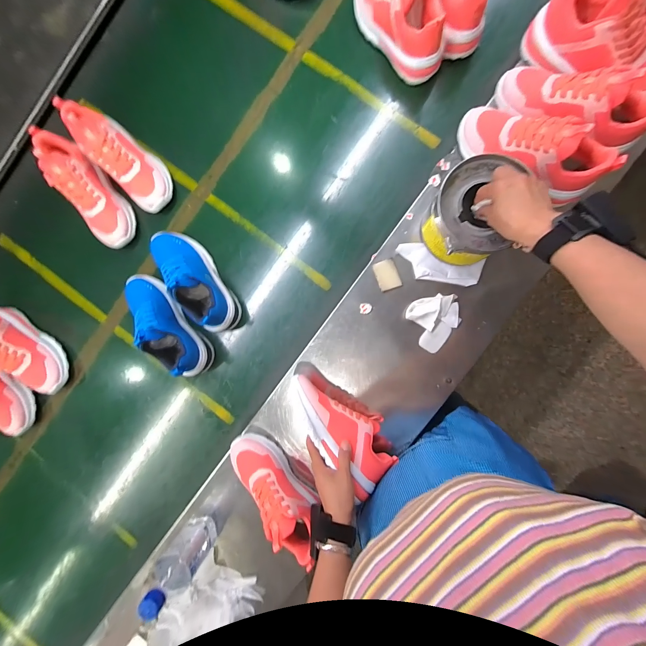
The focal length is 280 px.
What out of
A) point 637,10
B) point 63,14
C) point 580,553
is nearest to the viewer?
point 580,553

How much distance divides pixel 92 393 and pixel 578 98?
1.089 m

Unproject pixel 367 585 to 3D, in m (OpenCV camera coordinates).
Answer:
(0.038, 0.221, 0.238)

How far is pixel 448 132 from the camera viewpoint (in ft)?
1.750

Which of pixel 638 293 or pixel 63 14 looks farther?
pixel 63 14

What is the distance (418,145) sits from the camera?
554mm

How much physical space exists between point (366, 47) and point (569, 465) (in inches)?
59.95

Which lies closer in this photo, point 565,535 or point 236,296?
point 565,535

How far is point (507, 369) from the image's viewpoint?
1.160 m

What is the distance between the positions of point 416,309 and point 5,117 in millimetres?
959

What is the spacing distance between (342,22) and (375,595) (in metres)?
0.875

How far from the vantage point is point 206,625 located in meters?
0.516

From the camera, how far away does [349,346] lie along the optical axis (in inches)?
21.19

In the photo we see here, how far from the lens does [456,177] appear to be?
1.397 ft

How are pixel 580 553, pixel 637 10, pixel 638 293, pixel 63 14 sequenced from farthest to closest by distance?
pixel 63 14
pixel 637 10
pixel 638 293
pixel 580 553

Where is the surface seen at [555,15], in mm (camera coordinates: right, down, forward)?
(361, -478, 439)

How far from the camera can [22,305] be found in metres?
0.725

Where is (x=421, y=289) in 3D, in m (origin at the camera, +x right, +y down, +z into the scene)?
(0.183, -0.062, 0.524)

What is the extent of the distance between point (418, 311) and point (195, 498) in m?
0.576

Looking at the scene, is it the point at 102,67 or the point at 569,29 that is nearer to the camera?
the point at 569,29

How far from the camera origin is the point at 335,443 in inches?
18.26

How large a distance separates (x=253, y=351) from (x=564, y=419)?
4.147ft

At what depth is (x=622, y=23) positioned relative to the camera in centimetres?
40.2
